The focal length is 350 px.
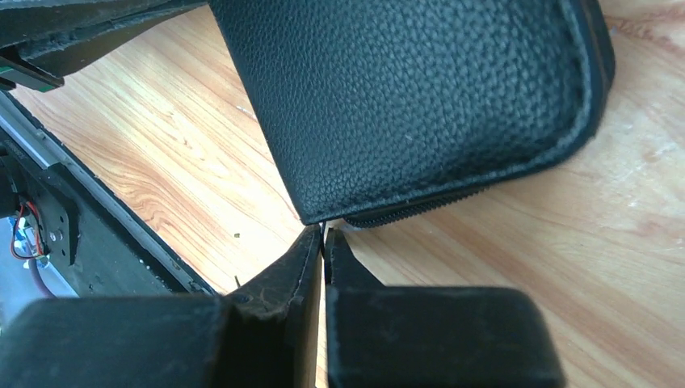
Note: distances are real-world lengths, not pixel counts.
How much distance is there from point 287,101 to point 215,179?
0.083 metres

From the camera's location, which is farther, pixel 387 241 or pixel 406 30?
pixel 387 241

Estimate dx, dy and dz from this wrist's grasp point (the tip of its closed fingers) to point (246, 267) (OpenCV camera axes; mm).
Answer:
(-46, 24, 44)

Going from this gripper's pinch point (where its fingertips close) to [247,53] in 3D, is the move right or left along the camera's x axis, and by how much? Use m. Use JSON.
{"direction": "left", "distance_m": 0.029}

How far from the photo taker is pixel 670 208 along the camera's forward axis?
0.091 meters

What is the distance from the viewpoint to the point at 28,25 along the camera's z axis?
111 millimetres

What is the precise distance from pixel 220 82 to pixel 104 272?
230 mm

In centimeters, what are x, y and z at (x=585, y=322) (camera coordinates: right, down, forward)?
(7.9, 4.2, 11.0)

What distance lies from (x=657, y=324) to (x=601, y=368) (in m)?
0.023

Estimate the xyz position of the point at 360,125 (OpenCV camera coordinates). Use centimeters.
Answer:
(0.7, -2.1, 11.0)

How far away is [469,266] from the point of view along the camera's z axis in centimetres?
12.5

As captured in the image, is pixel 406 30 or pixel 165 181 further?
pixel 165 181

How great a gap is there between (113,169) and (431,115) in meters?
0.236

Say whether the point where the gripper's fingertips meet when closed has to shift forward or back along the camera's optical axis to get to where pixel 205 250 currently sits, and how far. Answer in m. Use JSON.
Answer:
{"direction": "forward", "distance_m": 0.060}

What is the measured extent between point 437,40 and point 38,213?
386 mm

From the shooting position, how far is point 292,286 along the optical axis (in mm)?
83

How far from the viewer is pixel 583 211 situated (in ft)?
0.335

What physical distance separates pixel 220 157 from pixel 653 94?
17.0 centimetres

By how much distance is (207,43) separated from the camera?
0.536 ft

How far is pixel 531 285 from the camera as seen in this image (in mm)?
115

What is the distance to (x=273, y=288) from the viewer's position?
8.1 cm

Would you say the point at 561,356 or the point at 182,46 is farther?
the point at 182,46

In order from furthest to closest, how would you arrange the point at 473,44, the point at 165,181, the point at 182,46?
the point at 165,181, the point at 182,46, the point at 473,44

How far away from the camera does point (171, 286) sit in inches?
9.80

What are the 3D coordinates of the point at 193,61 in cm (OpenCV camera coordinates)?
(-7.2, -6.5, 17.1)

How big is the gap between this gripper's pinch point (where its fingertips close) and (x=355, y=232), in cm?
1.3

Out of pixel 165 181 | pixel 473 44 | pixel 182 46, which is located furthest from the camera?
pixel 165 181
